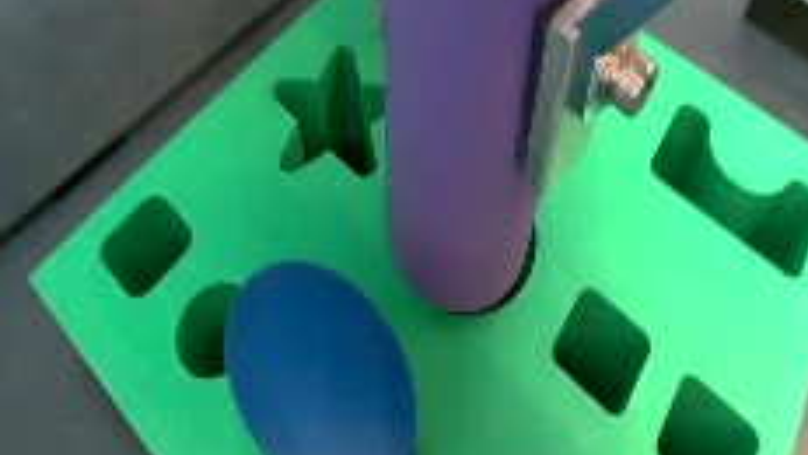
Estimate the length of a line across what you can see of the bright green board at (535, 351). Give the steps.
Real size ≈ 25.7 cm
Opposite edges: (70, 235), (800, 418)
Size in pixels = √((800 - 70)² + (418 - 235)²) = 753 px
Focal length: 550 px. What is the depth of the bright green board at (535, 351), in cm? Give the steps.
Depth = focal length × real size / size in pixels = 550 × 25.7 / 753 = 18.8 cm
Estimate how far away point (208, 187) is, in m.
0.210
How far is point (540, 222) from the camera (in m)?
0.208
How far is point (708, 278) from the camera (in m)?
0.199
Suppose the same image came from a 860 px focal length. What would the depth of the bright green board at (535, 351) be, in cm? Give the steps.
Depth = focal length × real size / size in pixels = 860 × 25.7 / 753 = 29.4 cm
